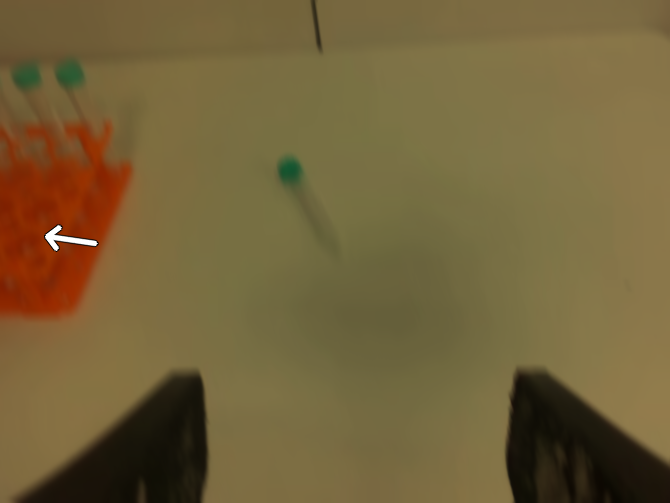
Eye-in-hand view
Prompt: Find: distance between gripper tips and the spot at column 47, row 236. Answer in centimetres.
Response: The distance from the fingertips to the spot at column 47, row 236 is 41.4 cm.

